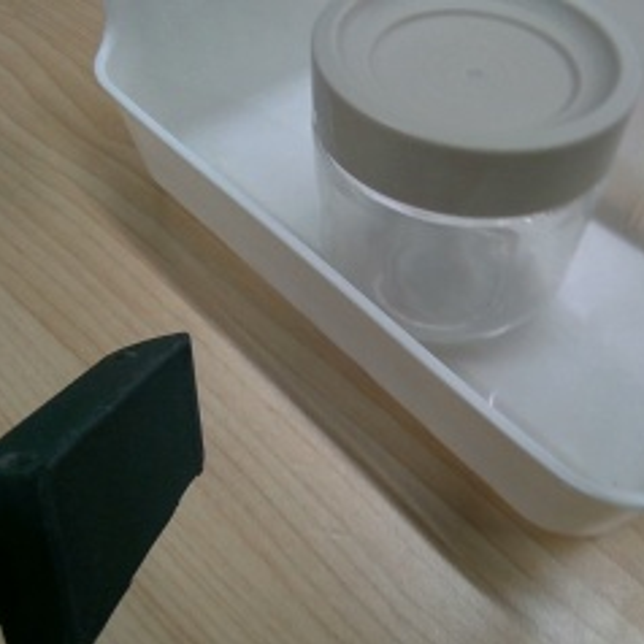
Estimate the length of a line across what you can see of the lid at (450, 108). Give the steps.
Physical span ~ 7.1 cm
Endpoints: (315, 108), (629, 108)
Span in pixels = 629 - 315 = 314 px
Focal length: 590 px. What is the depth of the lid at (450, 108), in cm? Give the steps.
Depth = focal length * physical span / span in pixels = 590 * 7.1 / 314 = 13.3 cm
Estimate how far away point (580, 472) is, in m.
0.17
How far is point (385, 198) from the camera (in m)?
0.14
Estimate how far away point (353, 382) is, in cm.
18.9
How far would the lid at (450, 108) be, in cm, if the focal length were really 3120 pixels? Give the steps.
Depth = focal length * physical span / span in pixels = 3120 * 7.1 / 314 = 70.5 cm
